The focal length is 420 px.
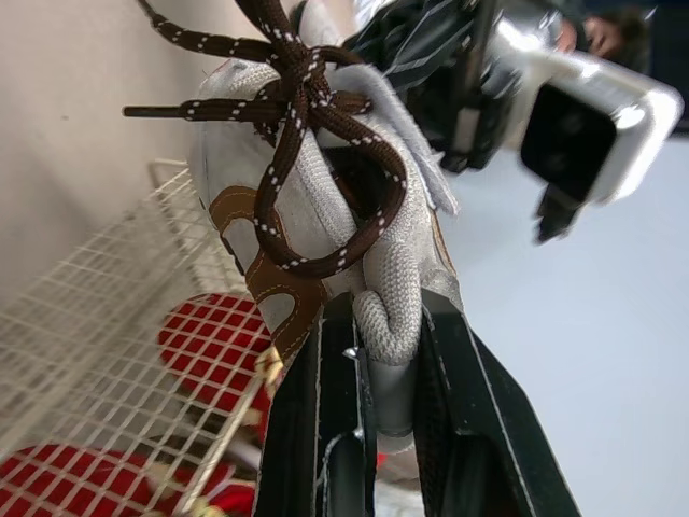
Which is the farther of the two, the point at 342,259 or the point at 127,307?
the point at 127,307

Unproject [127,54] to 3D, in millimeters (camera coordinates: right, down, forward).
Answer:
(-140, -136, 267)

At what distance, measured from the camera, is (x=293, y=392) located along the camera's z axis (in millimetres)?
64

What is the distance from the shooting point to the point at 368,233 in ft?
0.27

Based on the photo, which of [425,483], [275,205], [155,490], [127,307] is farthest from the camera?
[127,307]

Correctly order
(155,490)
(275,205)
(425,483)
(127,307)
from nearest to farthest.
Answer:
(425,483), (275,205), (155,490), (127,307)

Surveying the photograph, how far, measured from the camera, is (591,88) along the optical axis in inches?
6.25

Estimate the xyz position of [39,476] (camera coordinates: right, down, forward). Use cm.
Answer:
(-15.6, 10.9, 21.4)

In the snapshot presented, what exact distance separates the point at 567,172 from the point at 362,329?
147 mm

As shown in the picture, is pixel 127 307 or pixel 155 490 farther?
pixel 127 307

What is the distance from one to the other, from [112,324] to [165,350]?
43 millimetres

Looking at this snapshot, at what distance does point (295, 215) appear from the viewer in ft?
0.31

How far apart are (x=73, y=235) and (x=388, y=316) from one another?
9.78 inches

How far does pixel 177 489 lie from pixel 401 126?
0.20 meters

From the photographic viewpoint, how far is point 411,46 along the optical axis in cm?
11.7

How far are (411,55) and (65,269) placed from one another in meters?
0.24

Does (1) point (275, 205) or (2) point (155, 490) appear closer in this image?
(1) point (275, 205)

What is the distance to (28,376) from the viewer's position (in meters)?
0.23

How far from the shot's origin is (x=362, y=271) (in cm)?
8.7

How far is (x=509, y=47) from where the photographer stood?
0.17 m

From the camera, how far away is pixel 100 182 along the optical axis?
0.867 feet

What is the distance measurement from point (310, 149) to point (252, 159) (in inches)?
1.21

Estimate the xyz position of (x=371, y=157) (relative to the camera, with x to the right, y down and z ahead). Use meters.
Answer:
(0.006, -0.022, 0.086)
